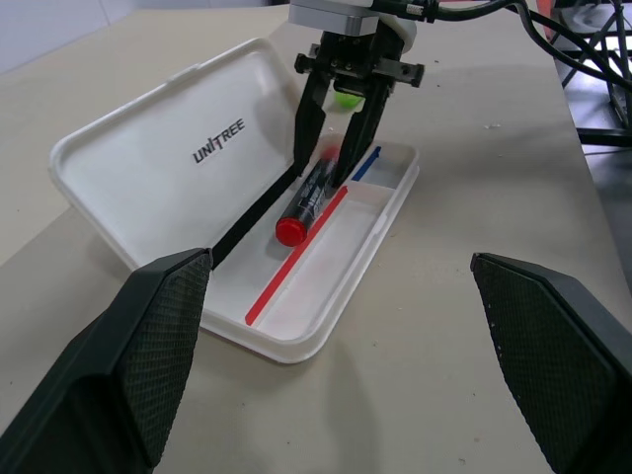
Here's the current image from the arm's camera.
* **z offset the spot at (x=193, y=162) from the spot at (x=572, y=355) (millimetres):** 179
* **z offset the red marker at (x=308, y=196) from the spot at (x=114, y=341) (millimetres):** 209
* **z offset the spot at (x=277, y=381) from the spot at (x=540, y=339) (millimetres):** 116
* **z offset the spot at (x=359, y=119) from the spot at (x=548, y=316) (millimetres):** 191
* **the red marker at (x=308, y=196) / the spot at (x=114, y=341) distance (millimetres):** 216
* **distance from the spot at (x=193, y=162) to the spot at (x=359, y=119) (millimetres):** 112
